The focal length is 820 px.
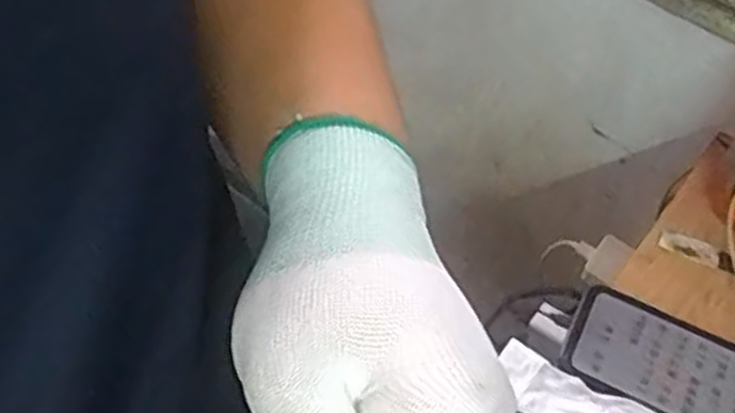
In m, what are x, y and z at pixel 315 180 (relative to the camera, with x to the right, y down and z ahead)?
(-0.016, -0.009, 0.267)

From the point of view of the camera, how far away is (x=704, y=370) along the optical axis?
585 mm

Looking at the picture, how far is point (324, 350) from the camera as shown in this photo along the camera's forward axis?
8.82 inches

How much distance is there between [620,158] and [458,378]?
27.06 inches

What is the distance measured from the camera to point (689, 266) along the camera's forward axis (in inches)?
25.76

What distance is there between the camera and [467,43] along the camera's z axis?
0.902m

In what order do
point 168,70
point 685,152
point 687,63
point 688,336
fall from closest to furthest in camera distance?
point 168,70 → point 688,336 → point 687,63 → point 685,152

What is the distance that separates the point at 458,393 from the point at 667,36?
56.8 centimetres

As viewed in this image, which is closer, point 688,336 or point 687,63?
point 688,336

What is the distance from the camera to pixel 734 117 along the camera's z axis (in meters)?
0.707

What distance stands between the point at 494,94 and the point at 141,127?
70.8cm

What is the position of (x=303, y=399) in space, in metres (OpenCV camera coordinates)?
(-0.016, 0.050, 0.223)

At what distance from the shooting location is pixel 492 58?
89.1 centimetres

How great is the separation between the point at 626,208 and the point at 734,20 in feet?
0.873

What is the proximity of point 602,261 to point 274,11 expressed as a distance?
50.7 cm

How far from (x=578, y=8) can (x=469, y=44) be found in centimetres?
17.9

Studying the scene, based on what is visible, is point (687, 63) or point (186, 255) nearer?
point (186, 255)

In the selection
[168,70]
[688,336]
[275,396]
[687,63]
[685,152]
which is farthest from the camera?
[685,152]

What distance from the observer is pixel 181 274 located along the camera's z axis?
0.896ft

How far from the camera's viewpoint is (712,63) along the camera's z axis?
68.1 centimetres

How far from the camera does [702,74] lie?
69.7cm

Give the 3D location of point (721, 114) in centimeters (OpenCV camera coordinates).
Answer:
(31.9, -8.2, 71.1)
